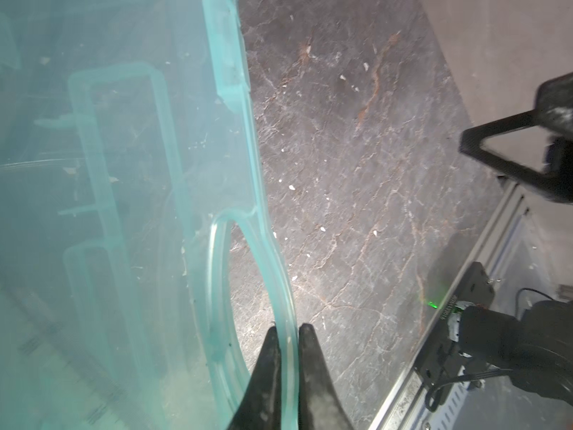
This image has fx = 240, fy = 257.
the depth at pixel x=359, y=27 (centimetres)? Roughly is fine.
It's roughly 30 cm from the lens.

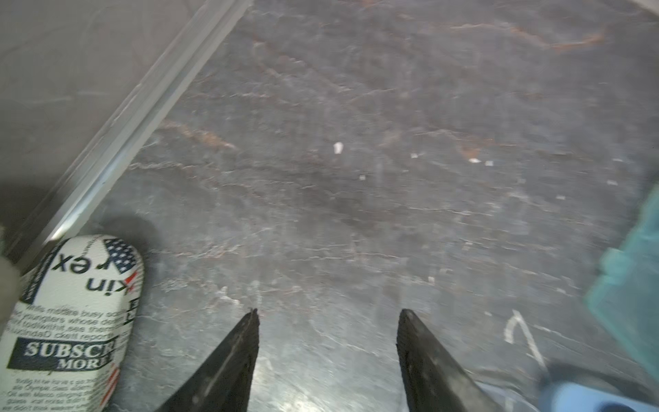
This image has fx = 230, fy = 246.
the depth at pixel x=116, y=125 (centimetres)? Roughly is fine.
It's roughly 21 cm from the lens.

